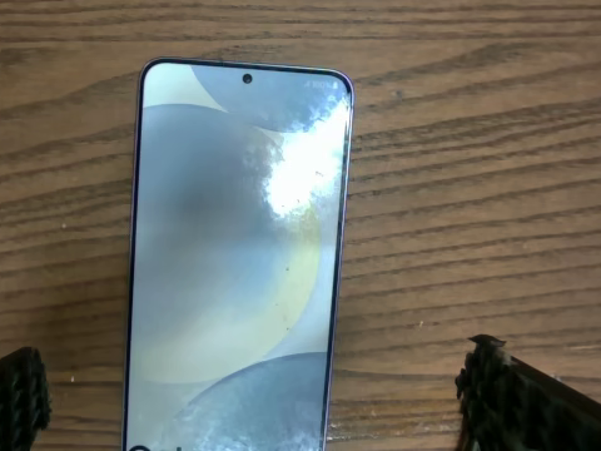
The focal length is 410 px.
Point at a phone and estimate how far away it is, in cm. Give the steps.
Pixel: (239, 181)
Edge pixels: (131, 253), (340, 264)
Apparent span = √((340 - 131)² + (264 - 253)²) = 209 px
Real span ≈ 7.3 cm
Distance from the camera = focal length · real span / apparent span = 410 · 7.3 / 209 = 14.3 cm
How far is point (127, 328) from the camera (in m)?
0.15
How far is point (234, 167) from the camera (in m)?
0.14
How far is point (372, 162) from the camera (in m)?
0.15
